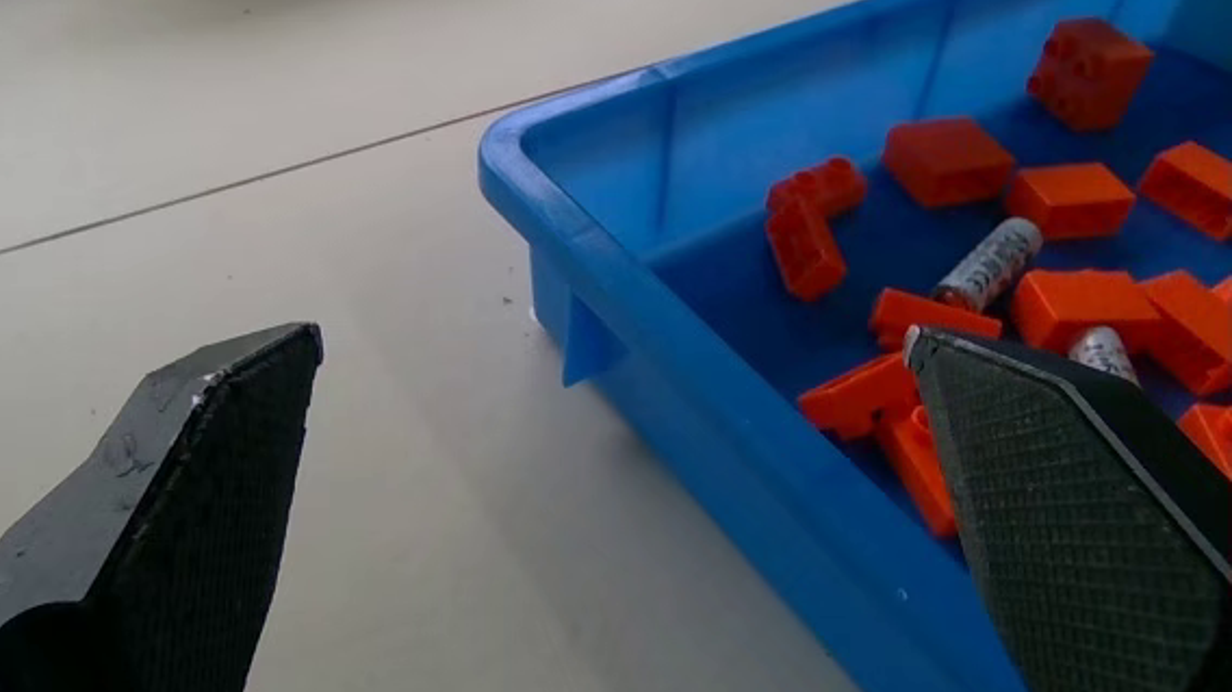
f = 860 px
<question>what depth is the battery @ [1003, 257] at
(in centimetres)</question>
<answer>23.4 centimeters</answer>
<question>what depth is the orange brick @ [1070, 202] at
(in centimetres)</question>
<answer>25.0 centimeters</answer>
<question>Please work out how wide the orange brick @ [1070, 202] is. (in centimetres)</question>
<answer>2.3 centimeters</answer>
